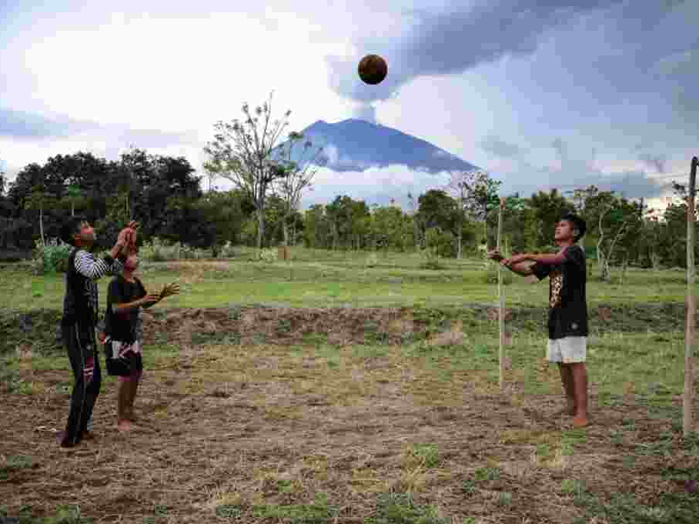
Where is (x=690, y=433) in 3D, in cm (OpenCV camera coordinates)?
(353, 178, 543)

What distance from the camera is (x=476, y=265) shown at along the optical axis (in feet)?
101

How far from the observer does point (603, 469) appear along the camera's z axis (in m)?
4.68

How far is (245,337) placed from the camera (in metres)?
11.7

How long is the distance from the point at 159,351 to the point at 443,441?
276 inches

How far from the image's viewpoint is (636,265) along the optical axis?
40.8 meters

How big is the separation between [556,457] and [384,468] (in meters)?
1.61

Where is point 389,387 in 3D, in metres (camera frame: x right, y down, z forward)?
(0.60, 1.91, 7.99)

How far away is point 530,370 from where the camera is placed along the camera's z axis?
9.03 m

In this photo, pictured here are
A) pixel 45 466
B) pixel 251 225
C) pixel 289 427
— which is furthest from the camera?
pixel 251 225

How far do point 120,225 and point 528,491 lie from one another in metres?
36.3

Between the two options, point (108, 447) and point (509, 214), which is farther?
point (509, 214)

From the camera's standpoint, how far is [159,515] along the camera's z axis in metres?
3.96

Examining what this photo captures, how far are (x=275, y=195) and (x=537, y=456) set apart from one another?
118 ft

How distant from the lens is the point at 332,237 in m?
58.8

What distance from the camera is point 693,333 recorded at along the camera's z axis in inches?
214

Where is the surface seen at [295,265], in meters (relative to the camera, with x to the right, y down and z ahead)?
(-2.74, 0.16, 26.47)

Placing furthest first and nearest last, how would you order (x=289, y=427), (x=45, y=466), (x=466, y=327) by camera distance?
(x=466, y=327) → (x=289, y=427) → (x=45, y=466)

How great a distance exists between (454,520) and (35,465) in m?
3.91

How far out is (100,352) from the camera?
10154mm

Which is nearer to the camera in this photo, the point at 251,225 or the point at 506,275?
the point at 506,275

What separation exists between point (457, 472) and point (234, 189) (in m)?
49.6

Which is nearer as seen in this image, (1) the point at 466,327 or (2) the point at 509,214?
(1) the point at 466,327
